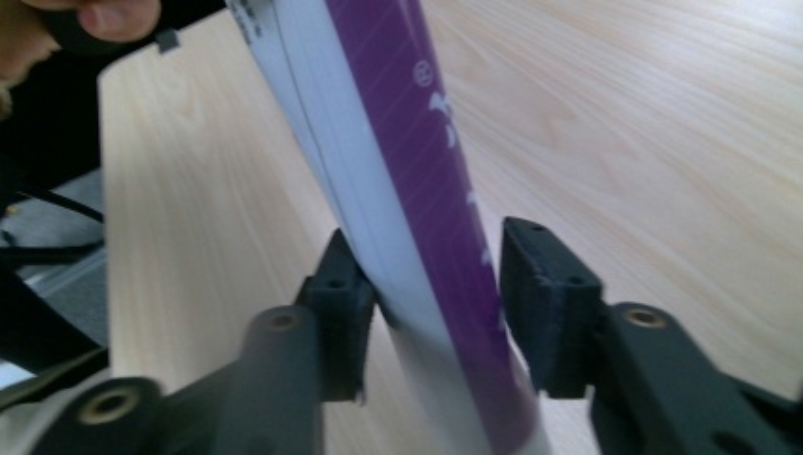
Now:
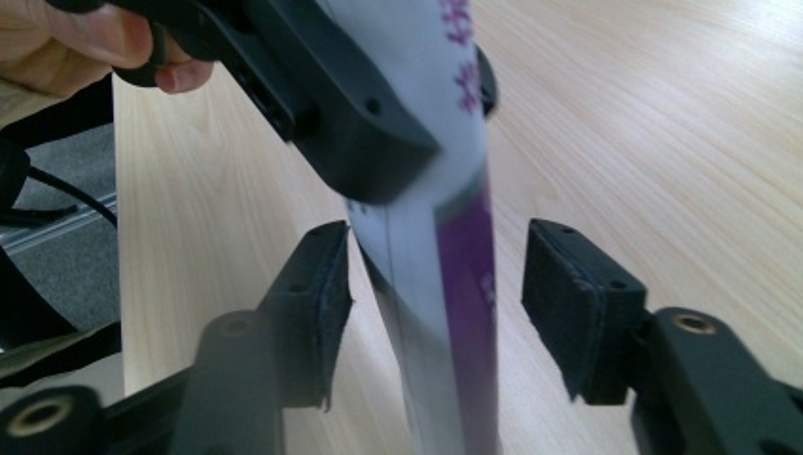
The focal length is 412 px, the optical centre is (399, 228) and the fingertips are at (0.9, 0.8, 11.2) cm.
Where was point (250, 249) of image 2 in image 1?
[247, 237]
